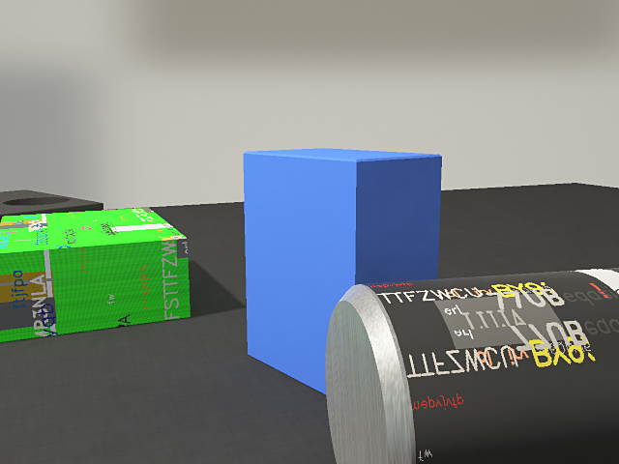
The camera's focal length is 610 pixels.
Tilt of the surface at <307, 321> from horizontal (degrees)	90°
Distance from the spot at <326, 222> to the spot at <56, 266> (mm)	155mm
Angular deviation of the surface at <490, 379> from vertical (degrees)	30°
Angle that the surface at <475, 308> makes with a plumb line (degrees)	67°
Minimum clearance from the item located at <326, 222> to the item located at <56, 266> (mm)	66mm
